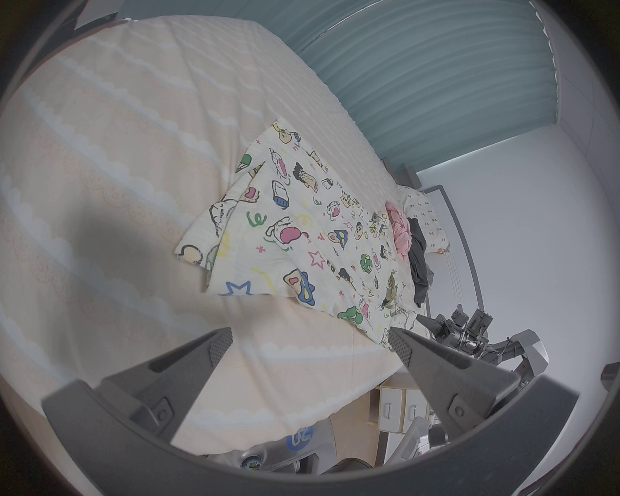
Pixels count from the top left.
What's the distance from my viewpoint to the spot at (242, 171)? By my estimate, the spot at (242, 171) is 178mm from the camera.
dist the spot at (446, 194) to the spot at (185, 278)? The segment joining the spot at (446, 194) and the spot at (185, 278) has a length of 1929mm.
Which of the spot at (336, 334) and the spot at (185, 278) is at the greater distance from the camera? From the camera's viewpoint, the farther of the spot at (336, 334) and the spot at (185, 278) is the spot at (336, 334).
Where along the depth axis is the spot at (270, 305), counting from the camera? In camera coordinates, the spot at (270, 305) has a depth of 164mm.
